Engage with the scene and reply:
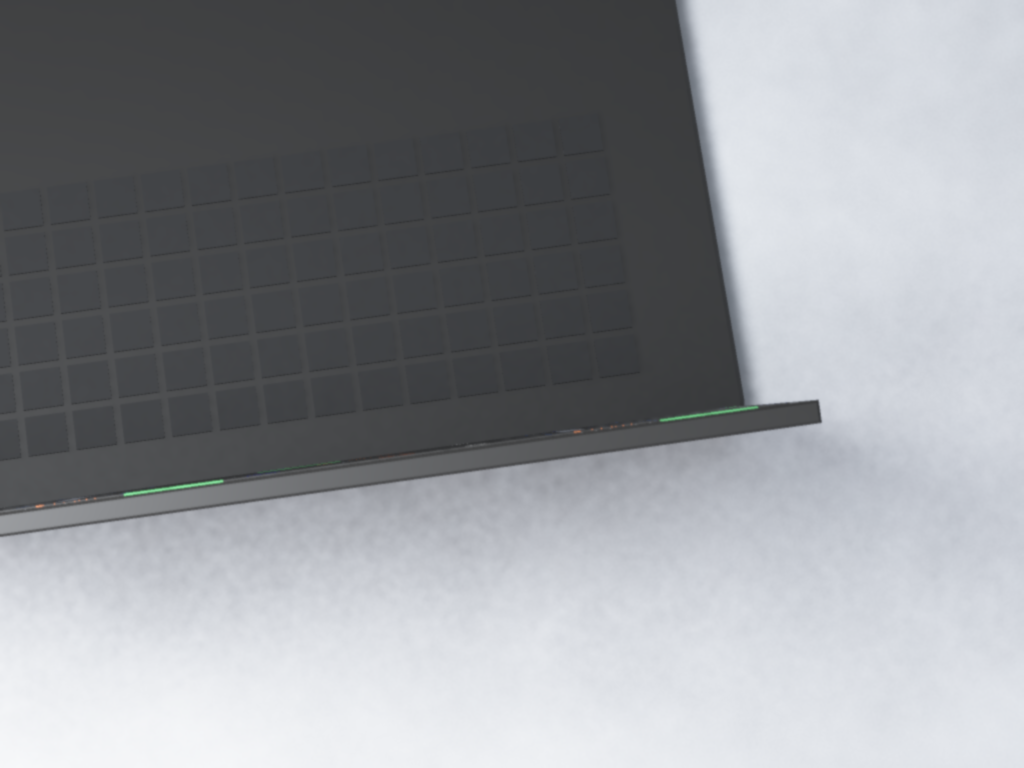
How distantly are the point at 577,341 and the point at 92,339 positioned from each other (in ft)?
0.634

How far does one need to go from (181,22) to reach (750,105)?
0.775 feet

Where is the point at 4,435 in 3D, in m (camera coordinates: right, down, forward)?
(-0.200, 0.020, 1.336)

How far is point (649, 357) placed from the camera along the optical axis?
1.349 metres

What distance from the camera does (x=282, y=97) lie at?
1.378 m

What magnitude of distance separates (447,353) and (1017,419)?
23.0 cm

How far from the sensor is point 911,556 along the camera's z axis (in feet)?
4.392

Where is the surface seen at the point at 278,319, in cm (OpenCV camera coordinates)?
(-9.3, -2.6, 135.1)

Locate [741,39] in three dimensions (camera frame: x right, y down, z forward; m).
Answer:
(0.095, -0.143, 1.400)

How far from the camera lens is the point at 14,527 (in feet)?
3.676

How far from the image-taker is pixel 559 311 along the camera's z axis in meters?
1.353

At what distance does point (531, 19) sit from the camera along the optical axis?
1.389 m

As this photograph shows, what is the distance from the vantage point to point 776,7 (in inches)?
55.30

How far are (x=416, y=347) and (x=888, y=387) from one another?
7.49 inches

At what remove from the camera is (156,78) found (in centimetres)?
138.0

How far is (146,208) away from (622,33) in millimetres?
208

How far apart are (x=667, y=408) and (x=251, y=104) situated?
21.1 centimetres

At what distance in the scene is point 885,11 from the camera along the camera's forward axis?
4.608 ft
